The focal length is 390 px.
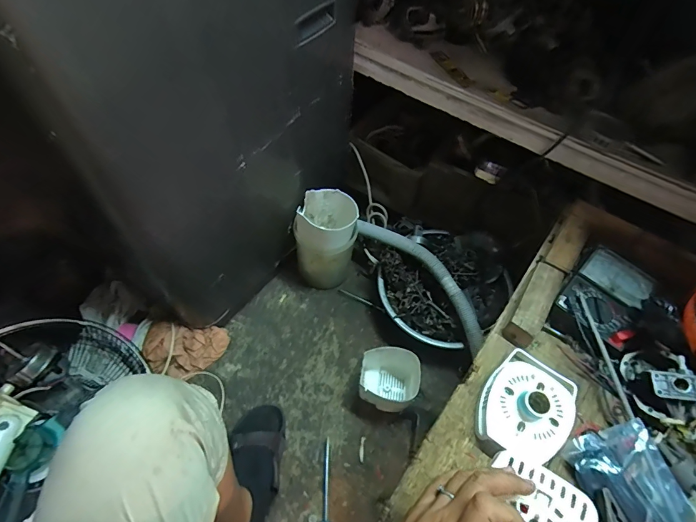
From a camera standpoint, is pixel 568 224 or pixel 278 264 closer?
pixel 568 224

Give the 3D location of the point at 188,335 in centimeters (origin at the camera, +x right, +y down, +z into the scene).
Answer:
(-33.4, 15.7, 81.2)

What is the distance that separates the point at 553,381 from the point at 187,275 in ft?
2.209

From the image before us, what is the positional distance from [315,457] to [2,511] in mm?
517

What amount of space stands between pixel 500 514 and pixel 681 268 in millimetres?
506

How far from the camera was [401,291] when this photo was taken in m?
0.874

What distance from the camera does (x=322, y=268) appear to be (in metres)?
0.850

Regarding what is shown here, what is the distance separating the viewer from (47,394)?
27.36 inches

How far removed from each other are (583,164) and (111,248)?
1015 millimetres

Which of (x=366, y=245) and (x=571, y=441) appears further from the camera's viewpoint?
(x=366, y=245)

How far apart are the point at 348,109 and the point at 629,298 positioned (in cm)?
60.5

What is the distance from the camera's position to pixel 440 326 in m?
0.831

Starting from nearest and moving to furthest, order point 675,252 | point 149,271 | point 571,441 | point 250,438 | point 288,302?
1. point 571,441
2. point 675,252
3. point 250,438
4. point 149,271
5. point 288,302

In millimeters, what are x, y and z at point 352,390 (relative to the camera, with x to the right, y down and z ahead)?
(10, 277, 828)

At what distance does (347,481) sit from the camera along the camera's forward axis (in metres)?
0.732

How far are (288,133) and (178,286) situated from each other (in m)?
0.394

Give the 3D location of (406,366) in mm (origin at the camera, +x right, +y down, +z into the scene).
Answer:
(125, 227, 830)

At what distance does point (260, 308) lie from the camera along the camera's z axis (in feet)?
3.012

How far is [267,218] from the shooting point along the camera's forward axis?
32.12 inches

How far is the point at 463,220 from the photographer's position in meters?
0.903

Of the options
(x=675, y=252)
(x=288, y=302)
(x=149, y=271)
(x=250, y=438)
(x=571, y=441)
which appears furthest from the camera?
(x=288, y=302)

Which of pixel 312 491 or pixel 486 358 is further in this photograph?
pixel 312 491

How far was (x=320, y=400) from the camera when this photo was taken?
0.814 metres
